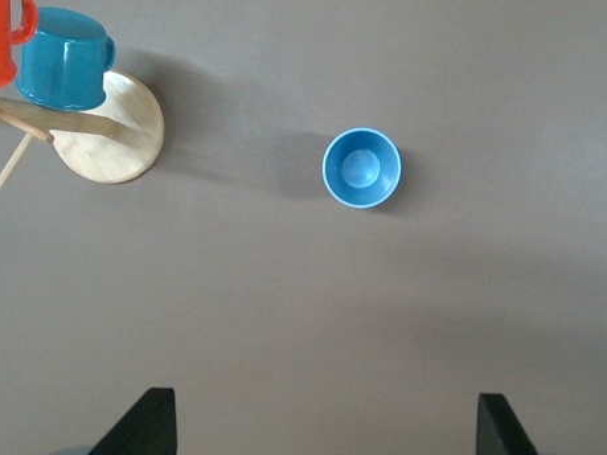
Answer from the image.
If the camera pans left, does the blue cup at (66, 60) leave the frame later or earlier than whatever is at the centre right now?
later
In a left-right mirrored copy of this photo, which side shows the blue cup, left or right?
right
